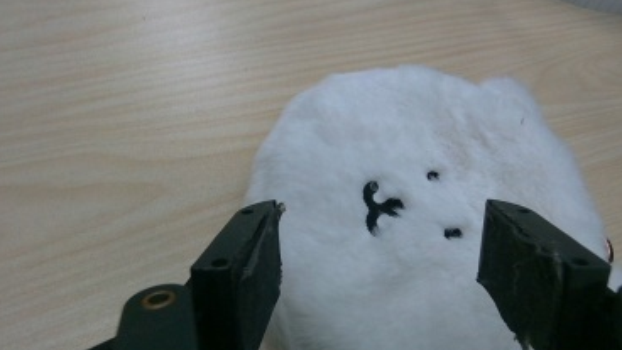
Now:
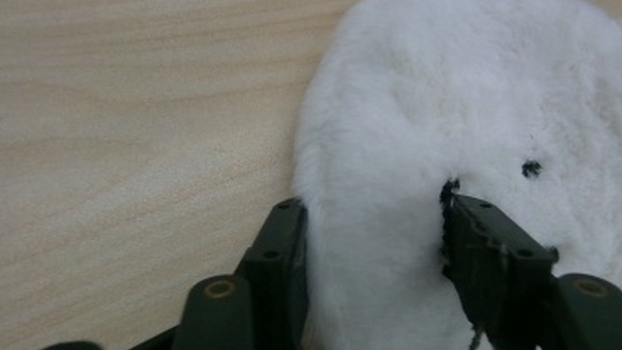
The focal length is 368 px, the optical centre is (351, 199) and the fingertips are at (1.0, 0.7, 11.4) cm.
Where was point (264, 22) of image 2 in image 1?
[246, 114]
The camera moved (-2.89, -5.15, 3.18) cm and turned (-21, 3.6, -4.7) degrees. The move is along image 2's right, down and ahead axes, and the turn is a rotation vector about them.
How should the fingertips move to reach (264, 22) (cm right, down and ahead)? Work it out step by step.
In image 1: (246, 114)
Lens distortion: small
Without the rotation = (246, 114) rotated by (21, -3.6, 4.7) degrees = (214, -65)
Disparity in y = -65 - 22 = -87 px
Pixels from centre = -65 - 199 = -264 px
Depth = (focal length · move down - pixels from centre · move ahead) / disparity = (368 · (-5.15) - (-264) · 3.18) / (-87) = (-1895.2 - (-839.52)) / (-87) = -1055.68 / (-87) = 12.1 cm
Right of the camera = (x - centre x) · depth / focal length = (264 - 351) · 12.1 / 368 = -2.9 cm
Down from the camera = (y - centre y) · depth / focal length = (22 - 199) · 12.1 / 368 = -5.8 cm
Offset = (right, down, depth) - fingertips = (-2.9, -5.8, 12.1) - (1.0, 0.7, 11.4) = (-3.9, -6.5, 0.7) cm
Is that point where the fingertips would close? no
